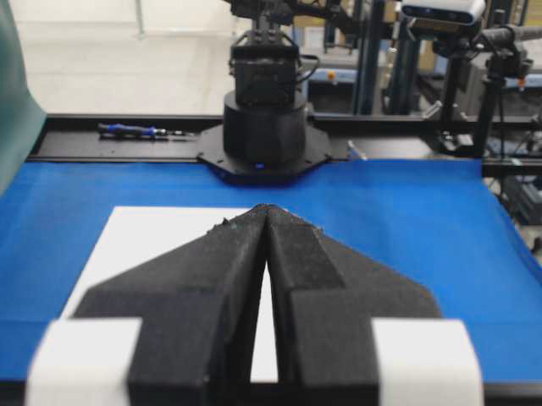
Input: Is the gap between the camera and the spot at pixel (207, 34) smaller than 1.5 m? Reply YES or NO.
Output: NO
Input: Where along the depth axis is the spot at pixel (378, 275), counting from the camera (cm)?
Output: 7.2 cm
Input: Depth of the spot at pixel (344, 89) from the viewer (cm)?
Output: 280.0 cm
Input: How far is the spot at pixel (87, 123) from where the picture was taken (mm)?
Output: 915 mm
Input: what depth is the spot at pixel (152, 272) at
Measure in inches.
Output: 2.9 in
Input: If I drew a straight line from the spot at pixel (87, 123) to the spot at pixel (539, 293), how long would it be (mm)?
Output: 904 mm
